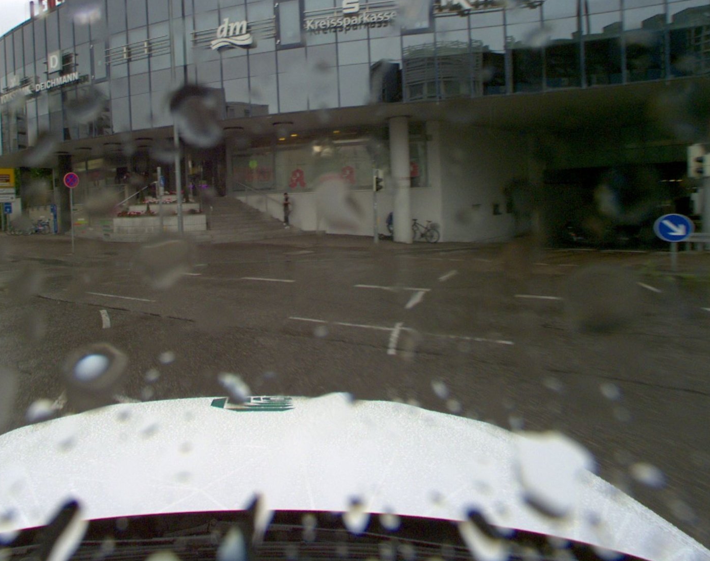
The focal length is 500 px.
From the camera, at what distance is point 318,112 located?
62.5ft

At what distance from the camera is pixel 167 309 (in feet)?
25.7

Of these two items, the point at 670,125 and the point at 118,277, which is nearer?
the point at 118,277

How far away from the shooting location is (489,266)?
14.6 m

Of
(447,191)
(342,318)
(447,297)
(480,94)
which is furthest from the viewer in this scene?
(447,191)

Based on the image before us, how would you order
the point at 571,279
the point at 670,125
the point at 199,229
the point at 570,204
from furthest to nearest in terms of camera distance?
1. the point at 570,204
2. the point at 670,125
3. the point at 199,229
4. the point at 571,279

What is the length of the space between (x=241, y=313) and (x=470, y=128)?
2179 centimetres

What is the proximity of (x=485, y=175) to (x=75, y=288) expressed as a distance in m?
22.7

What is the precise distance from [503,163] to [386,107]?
502 inches

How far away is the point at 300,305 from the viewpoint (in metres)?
8.38

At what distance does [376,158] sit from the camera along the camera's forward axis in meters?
19.5

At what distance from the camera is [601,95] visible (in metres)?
20.1

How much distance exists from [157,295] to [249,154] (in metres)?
17.0

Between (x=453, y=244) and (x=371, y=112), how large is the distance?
743cm

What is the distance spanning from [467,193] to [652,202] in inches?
1782

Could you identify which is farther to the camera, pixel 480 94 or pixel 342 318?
pixel 480 94

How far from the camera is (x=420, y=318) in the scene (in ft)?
24.2

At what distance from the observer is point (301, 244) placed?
2085 centimetres

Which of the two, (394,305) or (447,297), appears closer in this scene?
(394,305)

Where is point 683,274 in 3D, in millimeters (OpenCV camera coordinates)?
(6452, -234, 11958)

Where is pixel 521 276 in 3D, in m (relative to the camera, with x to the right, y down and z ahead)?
(3.52, -0.17, 12.25)

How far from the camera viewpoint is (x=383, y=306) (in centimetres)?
824

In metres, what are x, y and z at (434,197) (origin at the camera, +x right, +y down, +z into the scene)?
(3.49, -3.94, 24.45)
